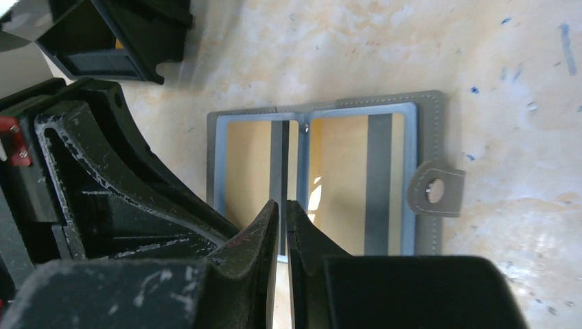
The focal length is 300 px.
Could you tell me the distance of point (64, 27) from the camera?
0.825 feet

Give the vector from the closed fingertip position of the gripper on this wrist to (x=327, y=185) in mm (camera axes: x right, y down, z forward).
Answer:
(25, -9, 26)

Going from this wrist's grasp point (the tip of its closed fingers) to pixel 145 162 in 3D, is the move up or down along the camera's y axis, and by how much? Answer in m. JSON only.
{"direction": "up", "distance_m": 0.023}

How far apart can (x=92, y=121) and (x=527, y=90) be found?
20.1 cm

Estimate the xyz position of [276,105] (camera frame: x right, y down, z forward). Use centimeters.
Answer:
(-1.0, -4.2, 20.4)

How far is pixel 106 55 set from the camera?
0.225 meters

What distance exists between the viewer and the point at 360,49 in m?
0.178

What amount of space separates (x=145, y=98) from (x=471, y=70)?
0.254 meters

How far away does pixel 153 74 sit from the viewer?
0.717 ft

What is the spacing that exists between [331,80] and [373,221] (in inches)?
3.54

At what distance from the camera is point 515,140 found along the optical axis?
0.466ft

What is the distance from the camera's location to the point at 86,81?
0.147 m

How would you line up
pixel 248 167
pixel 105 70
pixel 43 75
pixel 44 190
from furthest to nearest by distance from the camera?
pixel 105 70 > pixel 248 167 > pixel 43 75 > pixel 44 190

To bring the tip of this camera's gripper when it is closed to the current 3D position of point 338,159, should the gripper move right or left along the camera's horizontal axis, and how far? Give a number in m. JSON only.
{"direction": "right", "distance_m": 0.031}

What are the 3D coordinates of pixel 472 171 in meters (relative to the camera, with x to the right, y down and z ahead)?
(0.093, 0.002, 0.150)

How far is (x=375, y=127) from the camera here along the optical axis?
0.161 metres

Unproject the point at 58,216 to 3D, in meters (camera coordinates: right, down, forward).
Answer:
(-0.100, 0.021, 0.126)

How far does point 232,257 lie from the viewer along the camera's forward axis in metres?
0.078

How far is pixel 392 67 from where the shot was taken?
169 millimetres

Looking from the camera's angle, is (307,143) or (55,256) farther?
(307,143)

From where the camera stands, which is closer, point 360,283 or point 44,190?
point 360,283

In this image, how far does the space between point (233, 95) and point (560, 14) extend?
7.42 inches

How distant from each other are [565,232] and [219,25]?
0.813 ft

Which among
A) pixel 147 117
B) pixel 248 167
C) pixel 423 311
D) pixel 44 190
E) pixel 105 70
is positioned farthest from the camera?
pixel 147 117

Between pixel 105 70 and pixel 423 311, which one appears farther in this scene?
pixel 105 70

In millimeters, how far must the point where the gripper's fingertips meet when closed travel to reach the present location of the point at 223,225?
52

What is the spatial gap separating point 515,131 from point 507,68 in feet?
0.103
